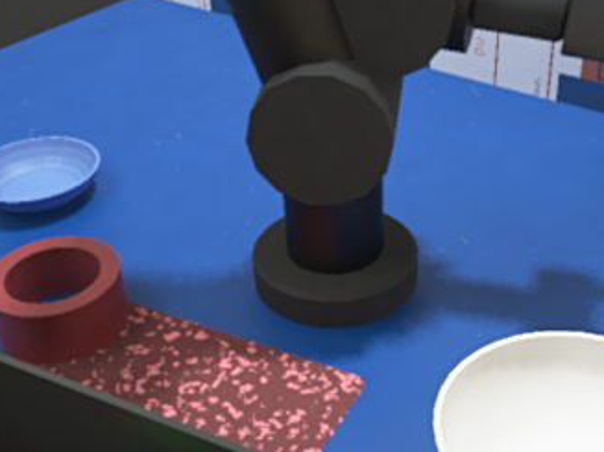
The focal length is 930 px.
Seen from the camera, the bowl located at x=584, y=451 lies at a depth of 61.8 centimetres.
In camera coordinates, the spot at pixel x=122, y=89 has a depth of 114.4 centimetres.
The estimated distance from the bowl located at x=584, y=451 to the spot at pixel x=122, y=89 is 73.9 centimetres.
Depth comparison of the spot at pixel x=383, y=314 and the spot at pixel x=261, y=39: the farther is the spot at pixel x=383, y=314.
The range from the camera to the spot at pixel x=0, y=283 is 73.8 centimetres.
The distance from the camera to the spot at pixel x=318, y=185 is 68.0 centimetres.
